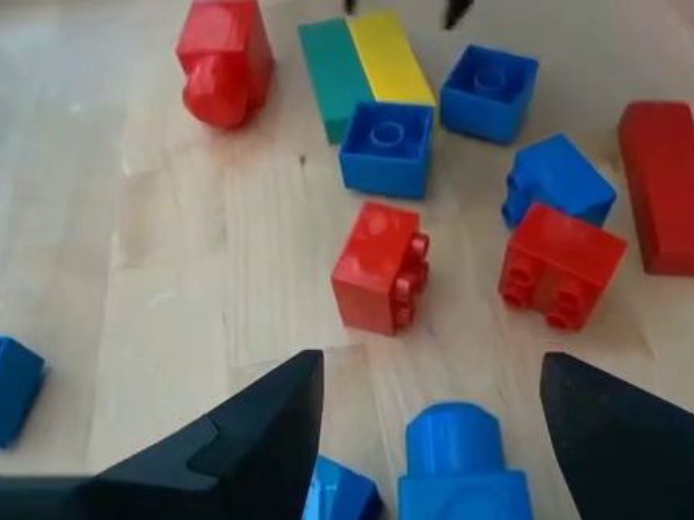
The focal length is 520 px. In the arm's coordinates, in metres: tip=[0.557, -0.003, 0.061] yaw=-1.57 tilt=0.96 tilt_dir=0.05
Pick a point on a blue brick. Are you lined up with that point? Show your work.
Blue brick: pixel (460, 487)
Going straight down, the gripper lands at: (437, 431)
Offset right in the image ≈ 0.005 m
Offset up in the image ≈ -0.015 m
Image right, in the arm's axes = (cos(yaw), sin(yaw)) = (cos(-1.57), sin(-1.57)) = (0.001, -1.000)
Image up, in the arm's axes = (-sin(yaw), cos(yaw)) = (1.000, 0.001)
Move = offset right × image right + offset up × image up = 0.005 × (0.001, -1.000) + (-0.015) × (1.000, 0.001) = (-0.015, -0.005) m
Goal = tip + move = (0.557, -0.003) + (-0.015, -0.005) = (0.542, -0.008) m
Length of the move = √((-0.015)² + (-0.005)²) = 0.016 m
Lined up (within 0.02 m)? 0.016 < 0.02, so yes
